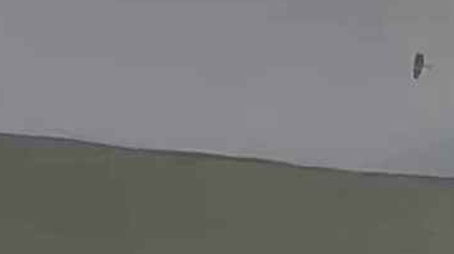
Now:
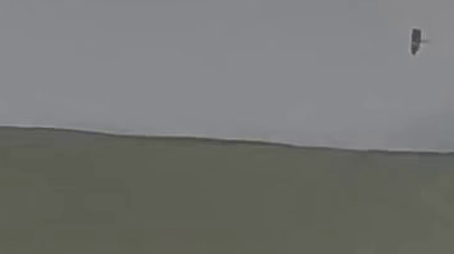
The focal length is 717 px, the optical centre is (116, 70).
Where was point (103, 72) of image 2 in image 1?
[106, 84]
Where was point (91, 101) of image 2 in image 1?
[93, 112]
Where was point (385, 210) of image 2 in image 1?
[381, 233]
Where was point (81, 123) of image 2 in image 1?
[82, 133]
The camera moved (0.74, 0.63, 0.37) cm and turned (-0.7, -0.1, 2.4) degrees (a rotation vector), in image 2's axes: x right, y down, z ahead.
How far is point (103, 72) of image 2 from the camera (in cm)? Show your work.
In image 1: (106, 84)
Lens distortion: small
Corrected for the turn = (106, 84) rotated by (0.7, 0.1, -2.4) degrees = (108, 76)
Disparity in x = 108 − 103 = 5 px, too small to triangulate
Depth ≈ 117.1 cm
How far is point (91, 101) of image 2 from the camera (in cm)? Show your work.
In image 1: (93, 112)
Lens distortion: small
Corrected for the turn = (93, 112) rotated by (0.7, 0.1, -2.4) degrees = (96, 104)
Disparity in x = 96 − 91 = 5 px, too small to triangulate
Depth ≈ 118.3 cm
